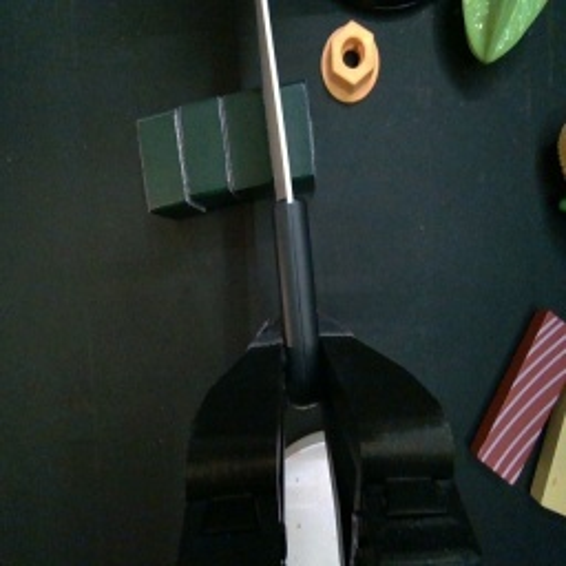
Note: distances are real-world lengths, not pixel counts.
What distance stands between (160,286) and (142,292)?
1.1cm

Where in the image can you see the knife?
(275, 89)

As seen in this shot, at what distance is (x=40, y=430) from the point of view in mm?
205

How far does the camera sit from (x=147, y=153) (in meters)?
0.168

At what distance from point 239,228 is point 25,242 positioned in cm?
12.9

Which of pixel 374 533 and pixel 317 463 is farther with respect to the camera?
pixel 317 463

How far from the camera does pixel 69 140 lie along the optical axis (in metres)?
0.205

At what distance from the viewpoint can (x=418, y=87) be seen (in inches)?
7.83

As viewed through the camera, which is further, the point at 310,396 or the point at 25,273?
the point at 25,273

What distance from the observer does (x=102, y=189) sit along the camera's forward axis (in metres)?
0.205

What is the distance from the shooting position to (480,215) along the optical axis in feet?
0.652

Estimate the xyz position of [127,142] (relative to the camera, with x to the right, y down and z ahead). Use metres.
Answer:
(-0.093, -0.061, 0.204)

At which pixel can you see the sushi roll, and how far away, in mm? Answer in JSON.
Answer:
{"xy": [224, 153], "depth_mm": 166}

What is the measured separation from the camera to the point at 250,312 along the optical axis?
0.663ft

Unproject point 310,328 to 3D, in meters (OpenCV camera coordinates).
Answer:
(0.008, 0.011, 0.110)

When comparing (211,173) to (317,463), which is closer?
(211,173)

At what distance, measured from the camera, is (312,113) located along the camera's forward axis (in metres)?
0.201

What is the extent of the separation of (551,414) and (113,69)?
29.7 centimetres

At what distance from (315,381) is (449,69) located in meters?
0.168
